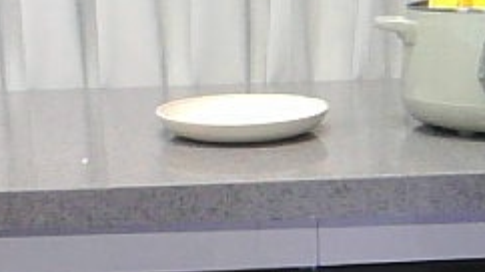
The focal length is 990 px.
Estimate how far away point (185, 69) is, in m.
1.515
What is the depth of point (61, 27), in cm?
148.0
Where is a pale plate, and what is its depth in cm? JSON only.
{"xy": [223, 129], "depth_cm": 103.8}
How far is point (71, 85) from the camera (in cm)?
150.8
